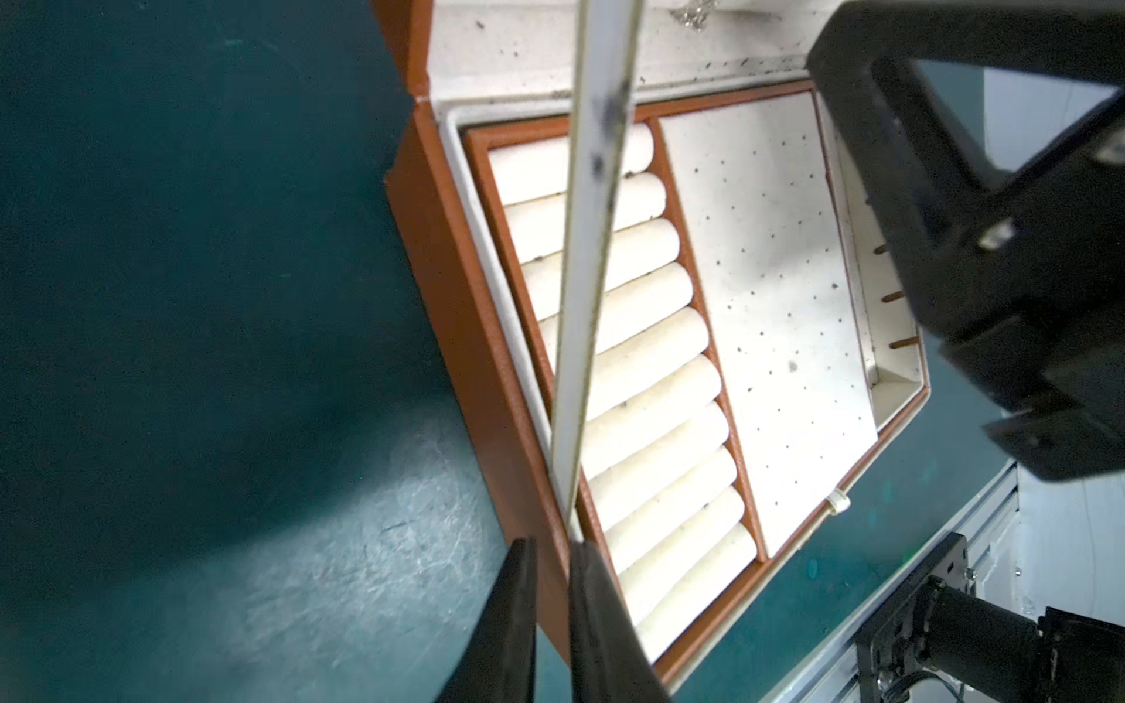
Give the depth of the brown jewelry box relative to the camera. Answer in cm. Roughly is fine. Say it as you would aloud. ten centimetres
